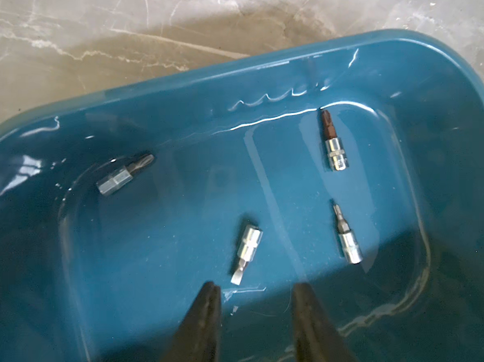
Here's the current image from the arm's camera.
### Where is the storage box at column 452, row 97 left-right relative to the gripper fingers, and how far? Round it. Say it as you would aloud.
Right: eleven centimetres.

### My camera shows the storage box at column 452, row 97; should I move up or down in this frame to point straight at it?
Up.

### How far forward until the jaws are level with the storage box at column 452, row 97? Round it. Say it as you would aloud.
Eight centimetres.

